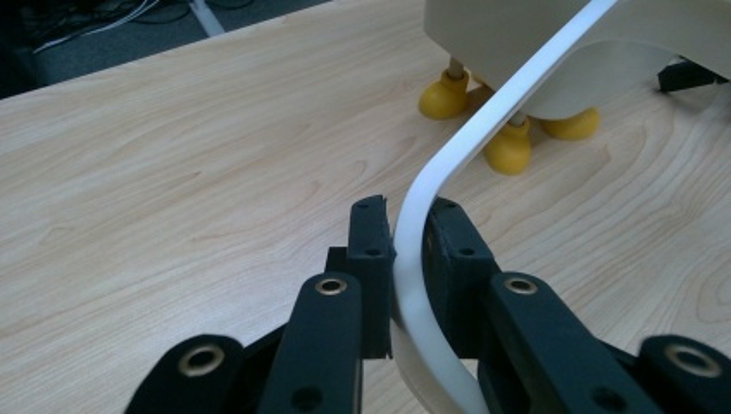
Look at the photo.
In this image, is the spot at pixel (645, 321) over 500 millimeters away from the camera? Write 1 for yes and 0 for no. 0
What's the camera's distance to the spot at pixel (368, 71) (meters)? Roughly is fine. I'd estimate 0.37 meters.
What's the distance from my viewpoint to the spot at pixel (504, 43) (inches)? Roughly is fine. 9 inches, roughly.
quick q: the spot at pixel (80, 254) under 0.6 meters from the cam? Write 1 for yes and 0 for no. 1
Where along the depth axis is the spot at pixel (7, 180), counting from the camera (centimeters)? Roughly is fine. Approximately 29 centimeters.
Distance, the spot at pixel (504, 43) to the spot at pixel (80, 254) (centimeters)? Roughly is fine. That's roughly 31 centimeters.
